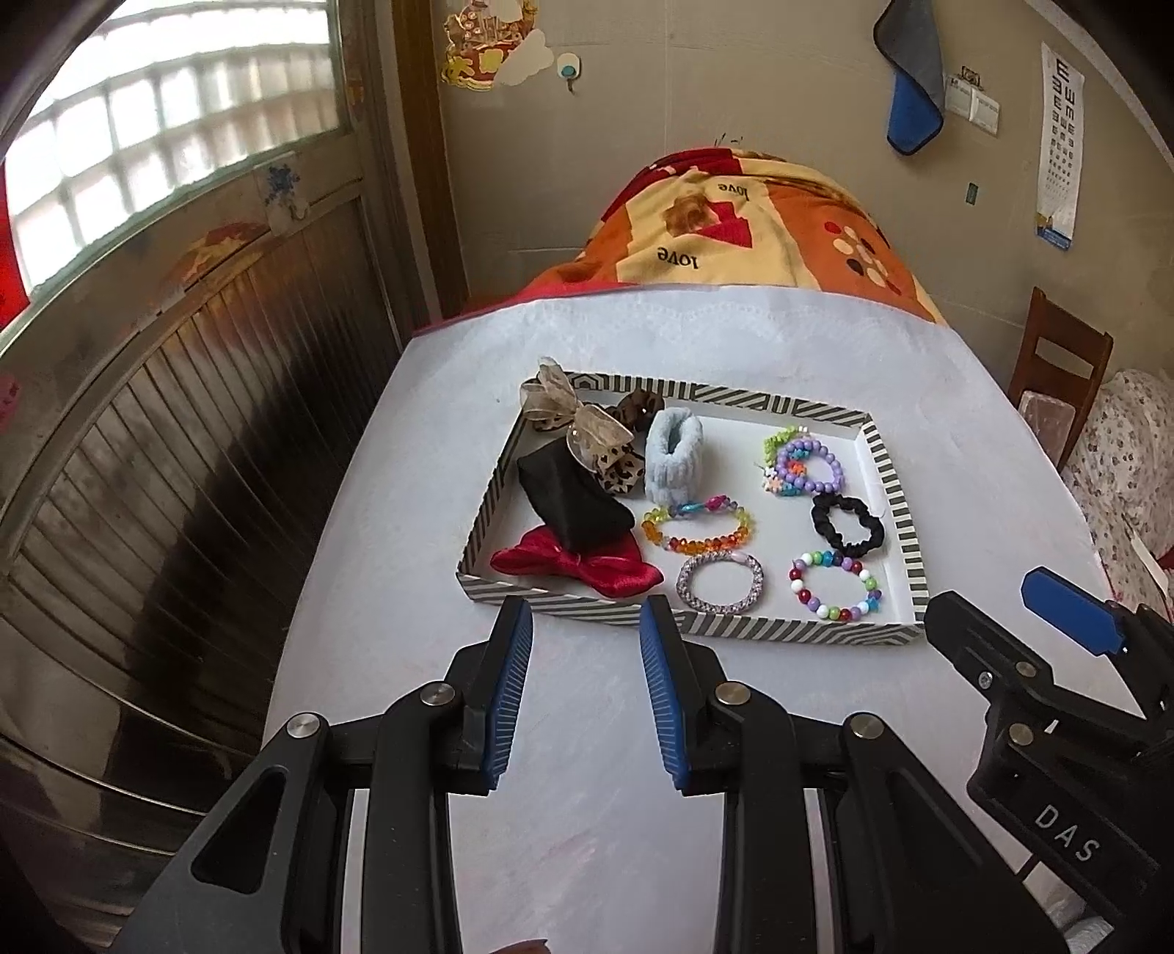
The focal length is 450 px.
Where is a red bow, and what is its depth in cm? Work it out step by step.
Pixel: (580, 567)
Opposite edges: (493, 553), (659, 570)
Apparent size = sqrt((659 - 493)**2 + (570 - 553)**2) = 167 px
Physical size ~ 10.7 cm
Distance from the camera = focal length * physical size / apparent size = 450 * 10.7 / 167 = 28.8 cm
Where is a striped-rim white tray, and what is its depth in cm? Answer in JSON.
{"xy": [899, 507], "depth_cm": 30.8}
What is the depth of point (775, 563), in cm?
31.4
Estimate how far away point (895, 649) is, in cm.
26.0
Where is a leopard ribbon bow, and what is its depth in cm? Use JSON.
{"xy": [588, 434], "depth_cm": 34.1}
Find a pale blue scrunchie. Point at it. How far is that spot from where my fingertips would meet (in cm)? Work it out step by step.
Where the fingertips would meet: pixel (586, 609), depth ~ 13.1 cm
Pale blue scrunchie: pixel (673, 452), depth ~ 34.8 cm
Ahead = object depth - fingertip depth = 34.8 - 13.1 = 21.7 cm
Right of the fingertips ~ 6.8 cm
Down from the fingertips ~ -6.6 cm
Distance = sqrt(ahead**2 + right**2 + down**2) = sqrt(21.7**2 + 6.8**2 + (-6.6)**2) = 23.7 cm
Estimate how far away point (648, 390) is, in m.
0.411
